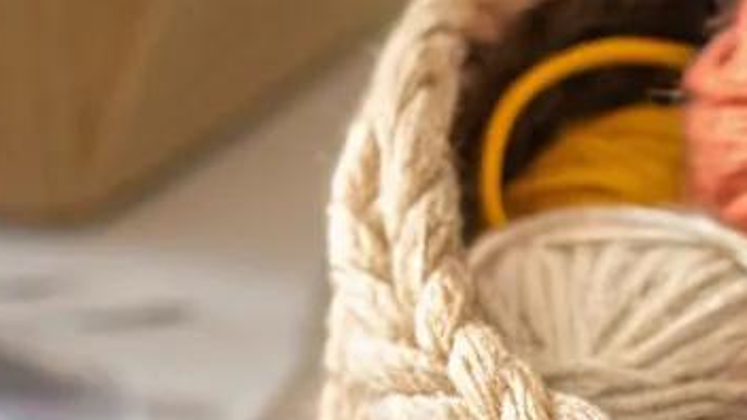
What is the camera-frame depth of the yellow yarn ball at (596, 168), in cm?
62.6
